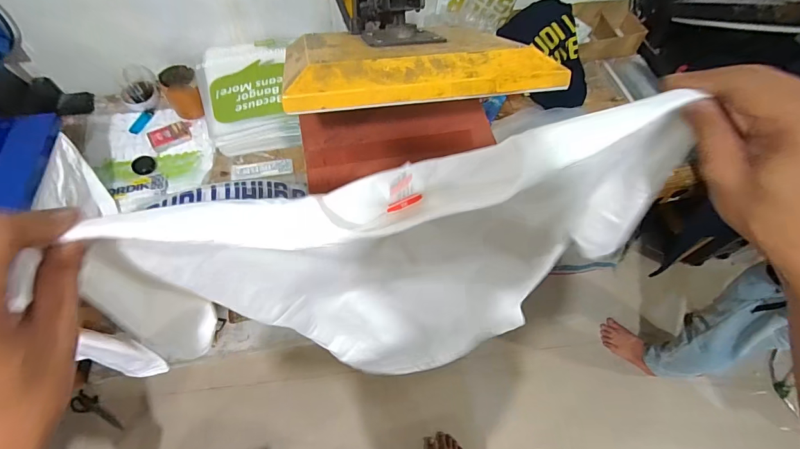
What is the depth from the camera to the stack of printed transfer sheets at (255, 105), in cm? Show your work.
Opposite edges: (241, 44), (257, 152)
Physical size across the view ≈ 26.3 cm
Size in pixels = √((257 − 241)² + (152 − 44)²) = 109 px
Focal length ≈ 400 px
Distance from the camera = focal length × physical size ÷ size in pixels = 400 × 26.3 ÷ 109 = 96.5 cm
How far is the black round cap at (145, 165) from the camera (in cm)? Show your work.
Opposite edges: (130, 165), (156, 165)
Physical size across the view ≈ 6.1 cm
Size in pixels = 156 − 130 = 26 px
Distance from the camera = focal length × physical size ÷ size in pixels = 400 × 6.1 ÷ 26 = 93.8 cm
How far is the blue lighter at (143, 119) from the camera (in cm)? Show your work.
Opposite edges: (152, 108), (132, 133)
Physical size across the view ≈ 8.2 cm
Size in pixels = √((152 − 132)² + (133 − 108)²) = 32 px
Distance from the camera = focal length × physical size ÷ size in pixels = 400 × 8.2 ÷ 32 = 102.5 cm
